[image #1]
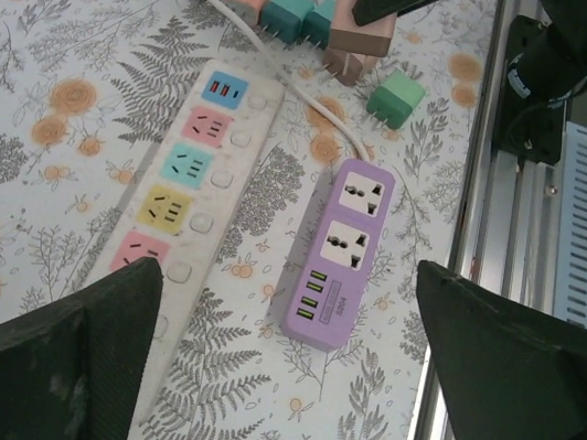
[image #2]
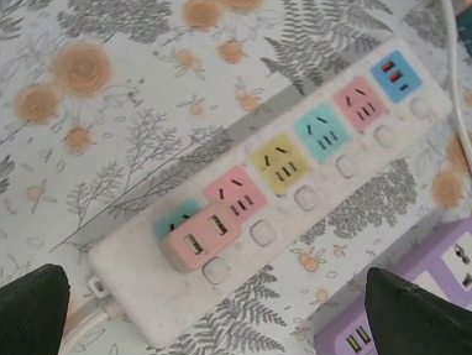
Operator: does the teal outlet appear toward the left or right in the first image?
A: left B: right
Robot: A: left
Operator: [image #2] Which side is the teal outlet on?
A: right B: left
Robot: A: right
